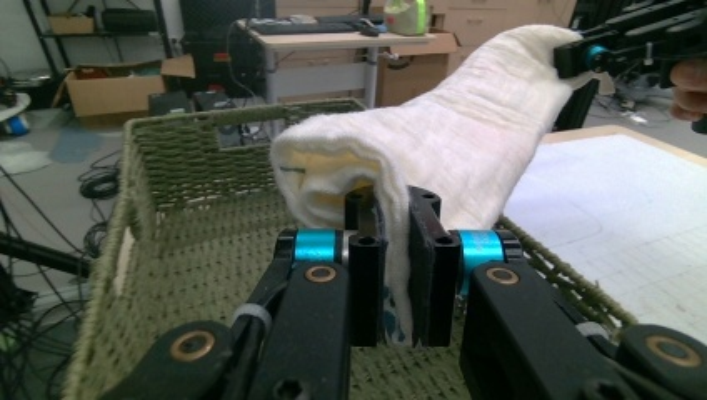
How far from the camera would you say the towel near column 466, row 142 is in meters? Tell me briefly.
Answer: The depth of the towel near column 466, row 142 is 0.20m.
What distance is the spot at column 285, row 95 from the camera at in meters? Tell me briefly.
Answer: The spot at column 285, row 95 sits 1.98m from the camera.
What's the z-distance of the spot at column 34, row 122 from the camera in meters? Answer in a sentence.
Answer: The range from the camera to the spot at column 34, row 122 is 2.25m.
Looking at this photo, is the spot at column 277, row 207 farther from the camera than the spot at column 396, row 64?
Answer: no
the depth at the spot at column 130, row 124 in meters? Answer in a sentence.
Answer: The distance between the lens and the spot at column 130, row 124 is 0.37m.
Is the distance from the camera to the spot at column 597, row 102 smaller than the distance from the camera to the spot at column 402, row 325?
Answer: no
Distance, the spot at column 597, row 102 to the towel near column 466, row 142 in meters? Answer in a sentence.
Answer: The distance of the spot at column 597, row 102 from the towel near column 466, row 142 is about 3.55m.
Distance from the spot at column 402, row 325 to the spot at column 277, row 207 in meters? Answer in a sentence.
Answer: Measured point to point, the spot at column 277, row 207 and the spot at column 402, row 325 are 0.37m apart.
